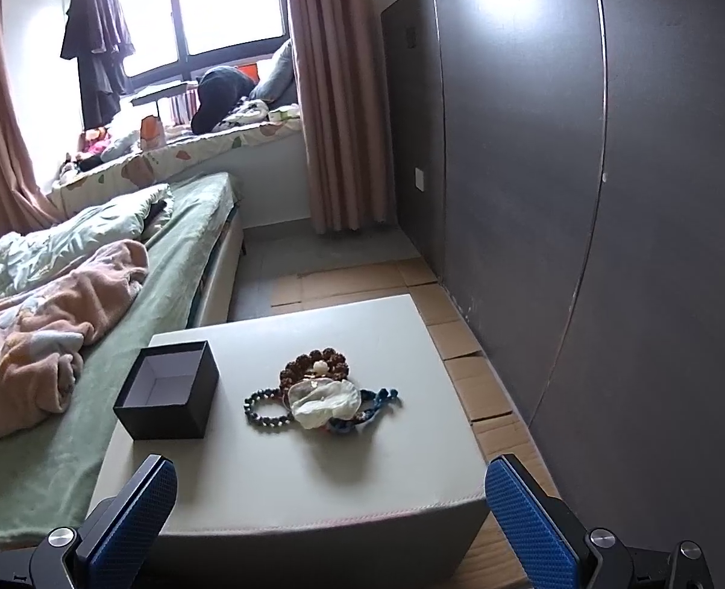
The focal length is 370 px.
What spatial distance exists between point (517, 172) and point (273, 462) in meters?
0.783

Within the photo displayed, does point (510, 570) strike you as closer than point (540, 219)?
Yes

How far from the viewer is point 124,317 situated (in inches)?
24.37

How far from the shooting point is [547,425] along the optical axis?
0.761 m

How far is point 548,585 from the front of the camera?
0.061 meters

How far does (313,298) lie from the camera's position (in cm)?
144.8

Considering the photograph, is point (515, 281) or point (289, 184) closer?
point (515, 281)

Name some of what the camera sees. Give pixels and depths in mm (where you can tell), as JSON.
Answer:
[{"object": "dark bead bracelet", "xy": [267, 410]}, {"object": "brown bead bracelet", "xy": [315, 362]}, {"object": "dark wardrobe wall", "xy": [625, 210], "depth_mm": 472}, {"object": "blue cord", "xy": [372, 409]}, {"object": "grey ottoman table", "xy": [324, 481], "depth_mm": 323}]

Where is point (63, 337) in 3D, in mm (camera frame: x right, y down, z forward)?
(-497, 51, 472)

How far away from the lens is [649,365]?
447mm

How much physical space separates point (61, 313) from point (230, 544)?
55.5 cm

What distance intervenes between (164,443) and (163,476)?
0.346 m

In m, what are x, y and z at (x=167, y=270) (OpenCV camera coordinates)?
(-0.453, -0.068, 0.791)

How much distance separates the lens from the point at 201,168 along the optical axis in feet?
5.583

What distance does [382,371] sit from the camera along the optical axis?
0.452 meters

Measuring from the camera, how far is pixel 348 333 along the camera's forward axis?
1.720 feet

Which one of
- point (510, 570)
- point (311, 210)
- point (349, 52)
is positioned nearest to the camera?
point (510, 570)

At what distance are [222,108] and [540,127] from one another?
1778mm
